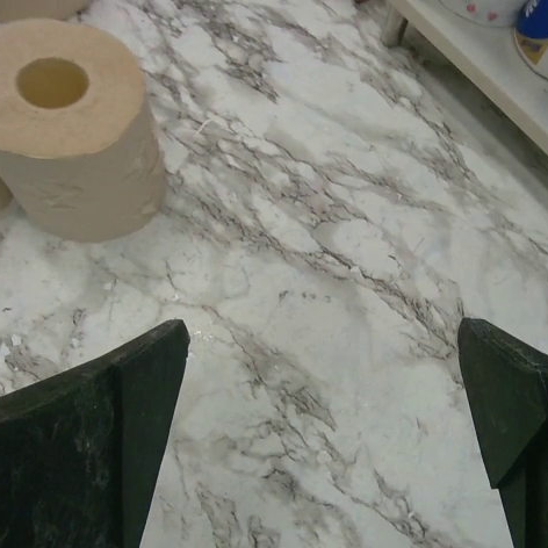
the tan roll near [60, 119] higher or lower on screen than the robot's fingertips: higher
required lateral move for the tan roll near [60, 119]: left
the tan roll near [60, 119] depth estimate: 271 mm
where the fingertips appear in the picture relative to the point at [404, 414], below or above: above
